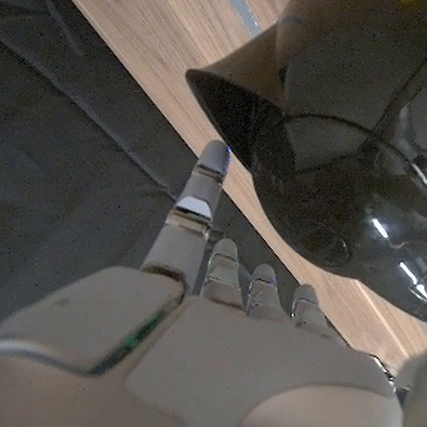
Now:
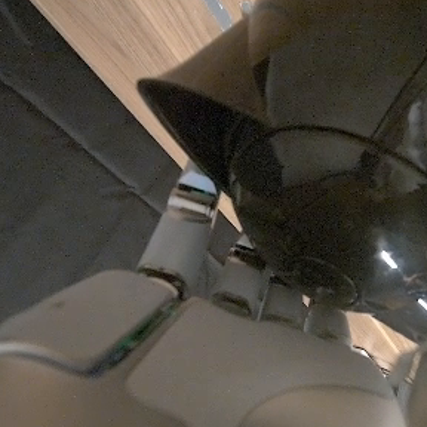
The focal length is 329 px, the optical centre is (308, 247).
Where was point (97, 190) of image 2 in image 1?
[133, 188]
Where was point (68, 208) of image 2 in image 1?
[107, 203]
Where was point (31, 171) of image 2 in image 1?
[77, 168]
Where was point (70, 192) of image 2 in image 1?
[109, 189]
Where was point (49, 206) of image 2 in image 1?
[91, 201]
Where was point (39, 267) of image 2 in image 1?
[79, 256]
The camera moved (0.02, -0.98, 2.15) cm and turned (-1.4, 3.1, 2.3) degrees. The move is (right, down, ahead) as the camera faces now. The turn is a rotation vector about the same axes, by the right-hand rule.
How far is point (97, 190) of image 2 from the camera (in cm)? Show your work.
In image 1: (133, 188)
Lens distortion: small, but non-square pixels can throw off triangulation
Depth by eye ≈ 47.0 cm
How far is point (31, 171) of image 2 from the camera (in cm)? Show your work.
In image 1: (77, 168)
Lens distortion: small, but non-square pixels can throw off triangulation
Depth by eye ≈ 41.6 cm
